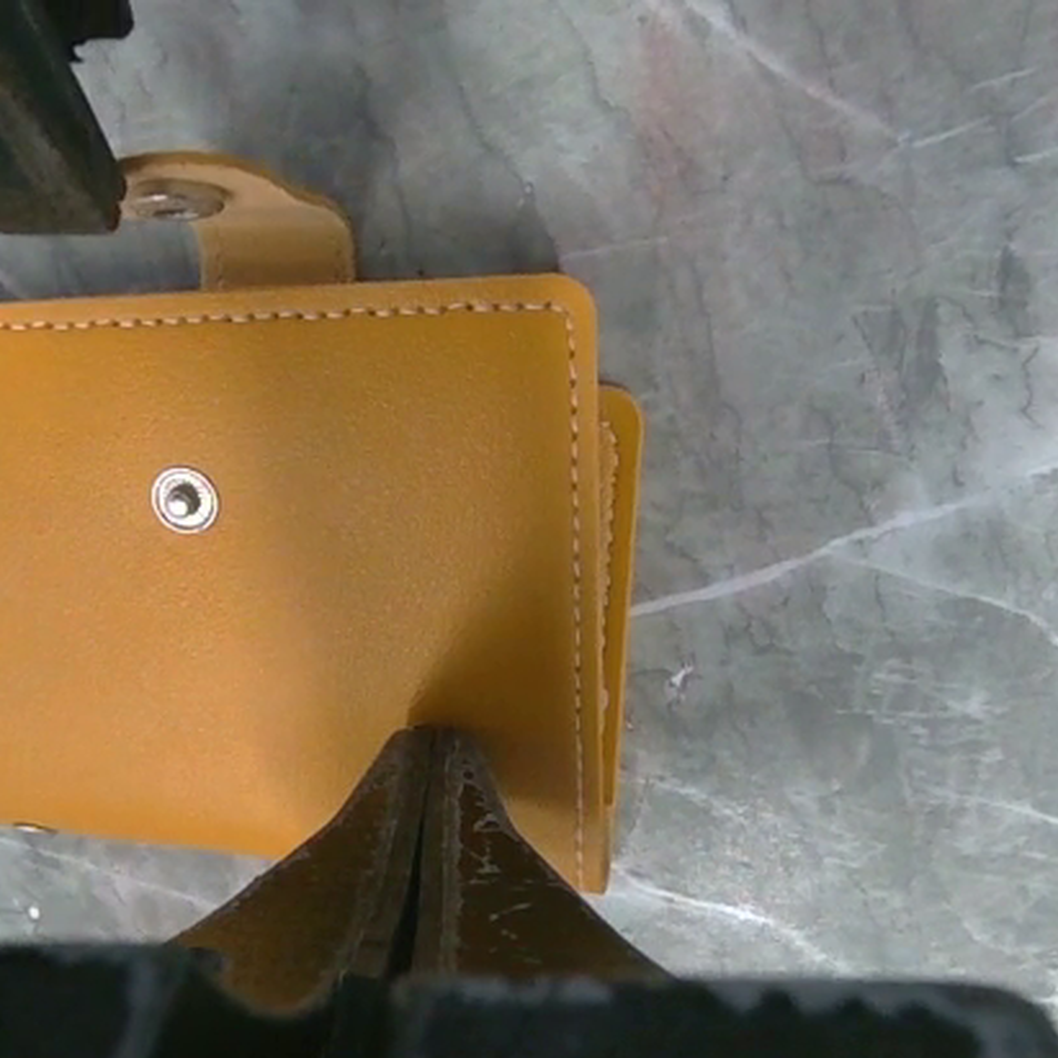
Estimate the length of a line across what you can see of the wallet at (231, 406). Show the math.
Real size ≈ 9.1 cm
Opposite edges: (186, 842), (257, 169)
Size in the image = √((257 − 186)² + (842 − 169)²) = 677 px
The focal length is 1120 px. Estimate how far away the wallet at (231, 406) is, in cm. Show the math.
Depth = focal length × real size ÷ size in the image = 1120 × 9.1 ÷ 677 = 15.1 cm
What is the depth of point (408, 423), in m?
0.13
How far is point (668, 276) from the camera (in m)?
0.14
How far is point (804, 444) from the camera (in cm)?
14.0
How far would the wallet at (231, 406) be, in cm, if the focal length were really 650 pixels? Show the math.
Depth = focal length × real size ÷ size in the image = 650 × 9.1 ÷ 677 = 8.7 cm
